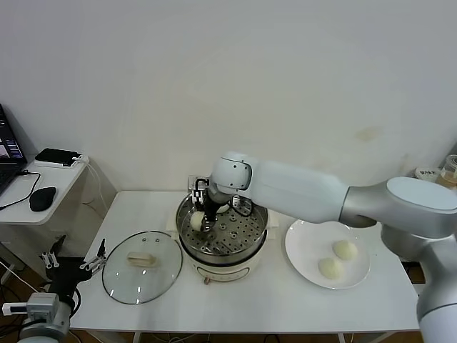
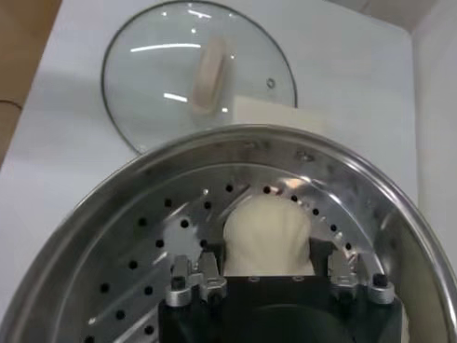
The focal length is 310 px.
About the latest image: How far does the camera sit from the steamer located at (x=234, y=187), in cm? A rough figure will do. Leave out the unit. 28
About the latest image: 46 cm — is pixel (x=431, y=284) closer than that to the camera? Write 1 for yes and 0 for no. 1
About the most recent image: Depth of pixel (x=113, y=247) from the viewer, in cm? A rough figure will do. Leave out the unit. 24
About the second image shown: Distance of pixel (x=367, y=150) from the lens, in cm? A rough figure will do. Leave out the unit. 49
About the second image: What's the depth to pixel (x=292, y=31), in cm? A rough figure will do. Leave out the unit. 53
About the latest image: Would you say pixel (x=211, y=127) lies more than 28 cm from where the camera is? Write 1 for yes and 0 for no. 1
